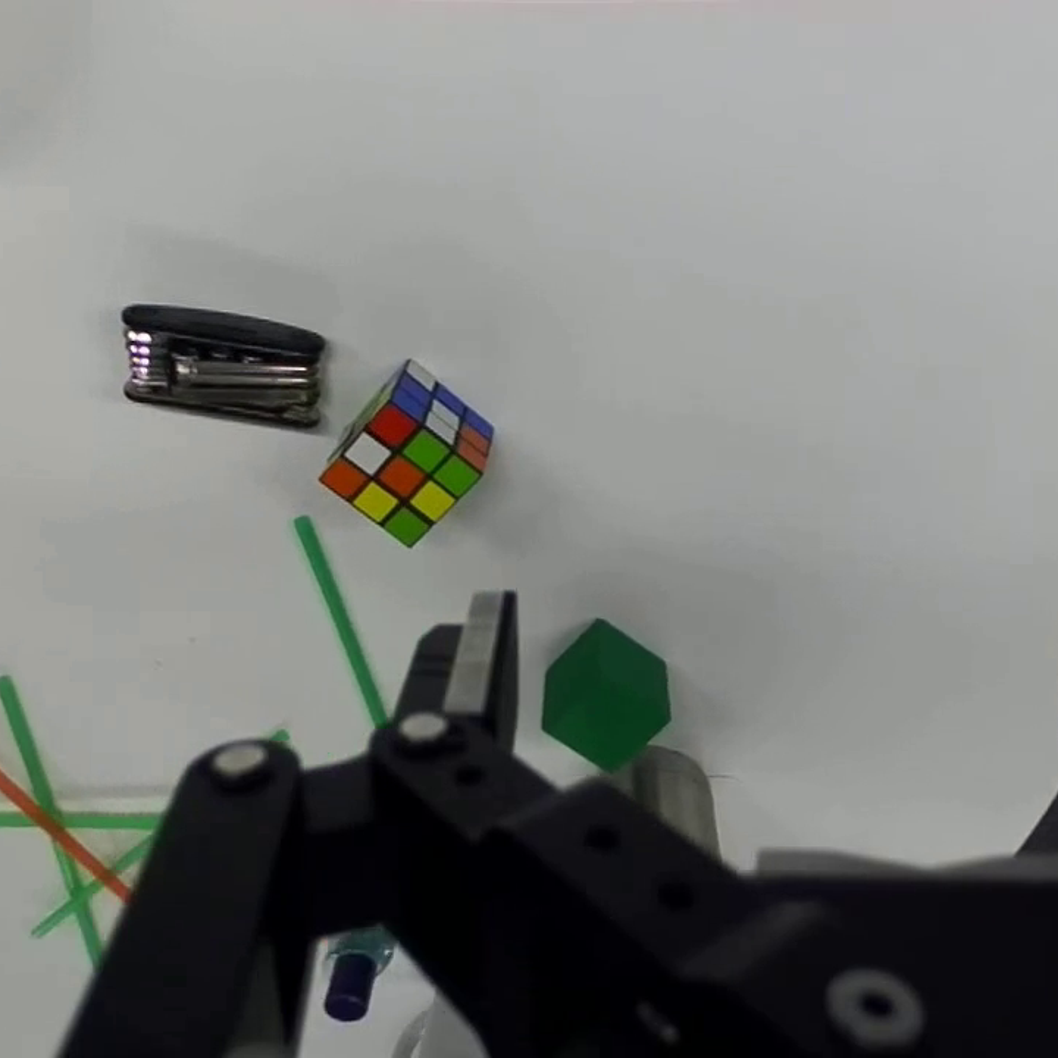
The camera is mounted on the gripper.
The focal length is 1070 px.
Does the small teal bottle near 360,972 sit sideways between the green cube near 609,688 and the image's right edge?
=> No
Working rightmost-first in the camera view, which should be grasped before the other, the green cube near 609,688 or the small teal bottle near 360,972?
=> The green cube
